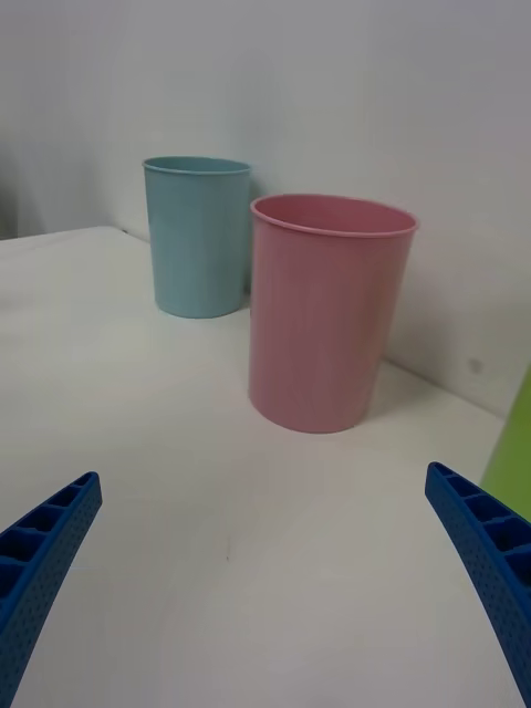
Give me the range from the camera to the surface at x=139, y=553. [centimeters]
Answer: 33.8 cm
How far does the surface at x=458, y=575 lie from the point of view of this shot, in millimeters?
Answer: 339 mm
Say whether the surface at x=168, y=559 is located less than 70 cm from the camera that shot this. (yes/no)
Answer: yes
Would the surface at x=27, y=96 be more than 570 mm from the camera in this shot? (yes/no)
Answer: yes
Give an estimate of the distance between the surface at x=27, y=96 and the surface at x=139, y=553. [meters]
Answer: 1.412 m
